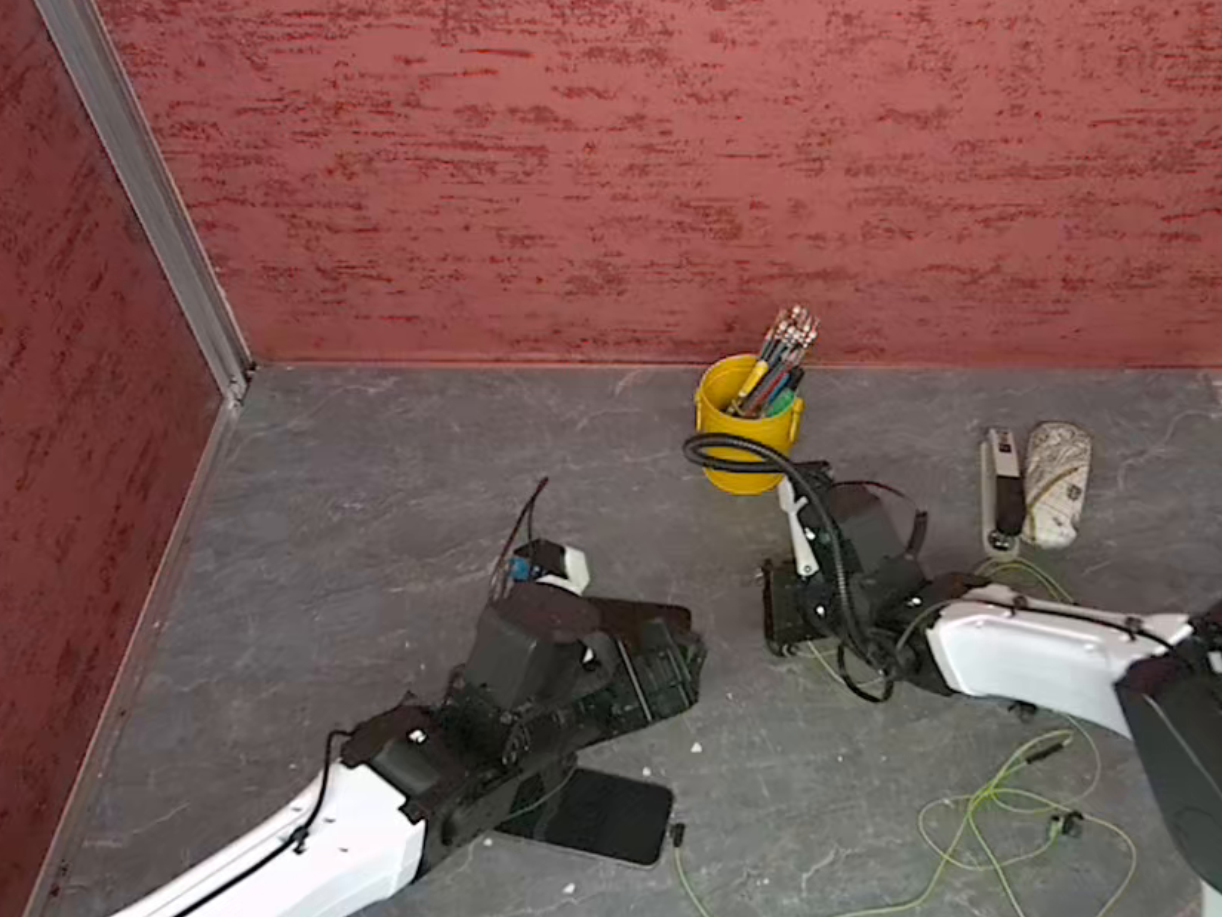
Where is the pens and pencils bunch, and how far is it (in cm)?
(772, 384), 104.9 cm
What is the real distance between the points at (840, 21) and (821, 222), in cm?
21.6
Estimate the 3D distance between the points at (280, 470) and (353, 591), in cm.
18.9
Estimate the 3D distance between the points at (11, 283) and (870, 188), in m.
0.770
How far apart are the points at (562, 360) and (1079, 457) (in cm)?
59.3
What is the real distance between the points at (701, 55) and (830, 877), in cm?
71.7
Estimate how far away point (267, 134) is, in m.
1.037
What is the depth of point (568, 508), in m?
1.111
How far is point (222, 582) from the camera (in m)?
1.051
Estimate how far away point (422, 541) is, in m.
1.095
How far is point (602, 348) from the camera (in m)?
1.260
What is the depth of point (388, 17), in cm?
94.2
